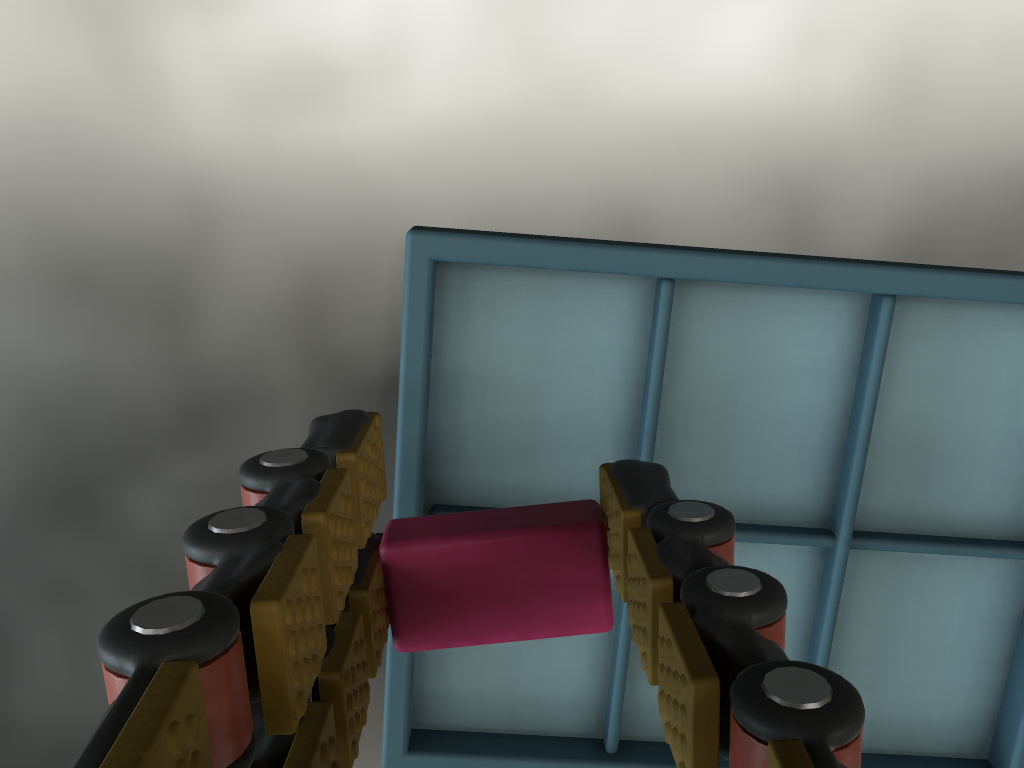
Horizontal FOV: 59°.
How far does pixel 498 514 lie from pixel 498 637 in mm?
24

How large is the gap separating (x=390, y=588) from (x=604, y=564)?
0.042 metres

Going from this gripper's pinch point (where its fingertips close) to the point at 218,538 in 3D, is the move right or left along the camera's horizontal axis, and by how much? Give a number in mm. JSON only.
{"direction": "left", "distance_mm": 36}

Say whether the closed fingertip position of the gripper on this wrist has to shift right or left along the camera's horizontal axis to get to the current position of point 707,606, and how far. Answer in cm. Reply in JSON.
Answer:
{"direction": "right", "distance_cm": 3.0}

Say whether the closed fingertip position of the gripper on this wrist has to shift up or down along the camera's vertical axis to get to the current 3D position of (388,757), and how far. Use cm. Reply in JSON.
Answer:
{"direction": "down", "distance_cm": 8.4}

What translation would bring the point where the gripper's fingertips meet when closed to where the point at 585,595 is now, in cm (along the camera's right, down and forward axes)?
(1.8, 1.0, 1.0)

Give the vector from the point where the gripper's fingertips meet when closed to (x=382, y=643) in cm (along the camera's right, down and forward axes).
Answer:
(-2.1, 1.8, 0.5)

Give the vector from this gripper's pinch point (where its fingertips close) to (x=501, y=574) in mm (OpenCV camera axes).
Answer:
(1, 6, 9)

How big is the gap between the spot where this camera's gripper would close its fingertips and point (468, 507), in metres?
0.106

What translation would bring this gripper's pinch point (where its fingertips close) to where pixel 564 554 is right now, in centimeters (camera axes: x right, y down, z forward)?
(1.3, 0.2, 0.8)

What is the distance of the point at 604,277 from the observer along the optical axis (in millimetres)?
257

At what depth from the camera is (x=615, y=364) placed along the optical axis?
0.264 m

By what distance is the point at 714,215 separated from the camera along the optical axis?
265 mm

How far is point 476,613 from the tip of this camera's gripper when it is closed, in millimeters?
18

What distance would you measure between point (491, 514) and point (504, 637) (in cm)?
2.4

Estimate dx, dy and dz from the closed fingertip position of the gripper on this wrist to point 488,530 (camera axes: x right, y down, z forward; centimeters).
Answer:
(-0.1, -0.3, 0.8)

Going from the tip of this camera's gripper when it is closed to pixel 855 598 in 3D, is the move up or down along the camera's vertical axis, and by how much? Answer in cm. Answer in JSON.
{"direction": "down", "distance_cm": 3.7}

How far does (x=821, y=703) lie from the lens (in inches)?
4.00

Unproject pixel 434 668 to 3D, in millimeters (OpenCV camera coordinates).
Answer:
(-25, 90, 288)

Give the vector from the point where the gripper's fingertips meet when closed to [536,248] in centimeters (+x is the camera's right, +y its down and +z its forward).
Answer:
(1.0, -6.7, 7.5)
